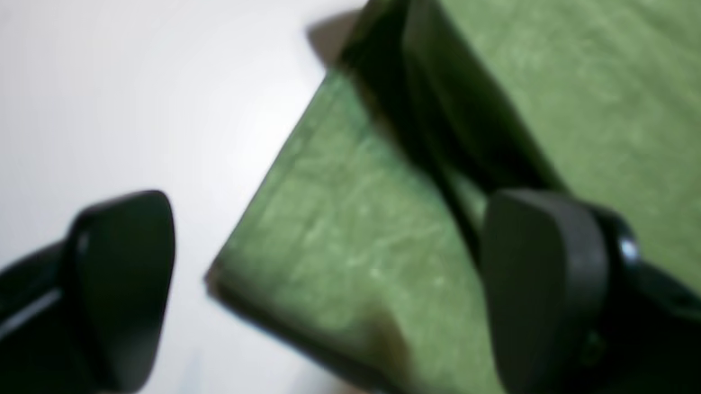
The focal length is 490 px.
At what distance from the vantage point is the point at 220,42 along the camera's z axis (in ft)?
0.584

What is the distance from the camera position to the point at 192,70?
0.562 feet

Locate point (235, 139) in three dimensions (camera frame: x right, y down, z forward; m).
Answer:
(-0.039, -0.019, 0.168)

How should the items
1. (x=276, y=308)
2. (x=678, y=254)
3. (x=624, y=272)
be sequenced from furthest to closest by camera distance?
(x=678, y=254)
(x=276, y=308)
(x=624, y=272)

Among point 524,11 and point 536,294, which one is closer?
point 536,294

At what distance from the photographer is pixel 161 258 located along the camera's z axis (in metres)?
0.094

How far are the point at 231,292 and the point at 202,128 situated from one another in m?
0.056

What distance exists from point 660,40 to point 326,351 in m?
0.214

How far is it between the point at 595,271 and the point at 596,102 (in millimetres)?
170

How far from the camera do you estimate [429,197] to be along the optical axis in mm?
179

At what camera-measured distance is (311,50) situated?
18.8 centimetres

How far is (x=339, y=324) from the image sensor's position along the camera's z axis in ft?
0.508

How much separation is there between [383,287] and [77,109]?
0.375 feet

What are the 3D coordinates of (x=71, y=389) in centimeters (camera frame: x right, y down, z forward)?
(-4.2, 2.9, 6.9)

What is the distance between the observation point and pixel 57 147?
5.92 inches

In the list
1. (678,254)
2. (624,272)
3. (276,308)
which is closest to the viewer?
(624,272)

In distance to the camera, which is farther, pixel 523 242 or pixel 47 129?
pixel 47 129

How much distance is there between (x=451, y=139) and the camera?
0.605 feet

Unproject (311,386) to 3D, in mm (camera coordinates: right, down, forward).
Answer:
(-12, 60, 149)

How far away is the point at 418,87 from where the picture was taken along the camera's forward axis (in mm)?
187

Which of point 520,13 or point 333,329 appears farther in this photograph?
point 520,13

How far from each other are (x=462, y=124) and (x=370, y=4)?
6.3 cm

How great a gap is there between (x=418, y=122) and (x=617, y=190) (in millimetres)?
92
